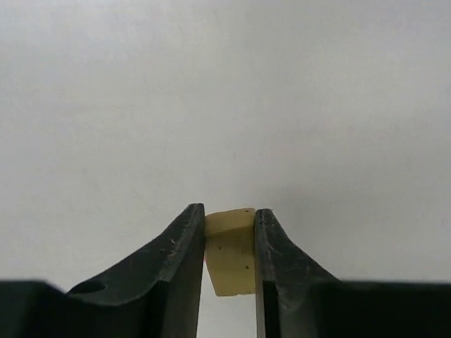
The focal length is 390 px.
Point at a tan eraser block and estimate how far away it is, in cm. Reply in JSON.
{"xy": [230, 258], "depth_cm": 13.9}
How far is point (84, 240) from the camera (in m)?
0.237
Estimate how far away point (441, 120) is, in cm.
23.0
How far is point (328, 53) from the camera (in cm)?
21.7
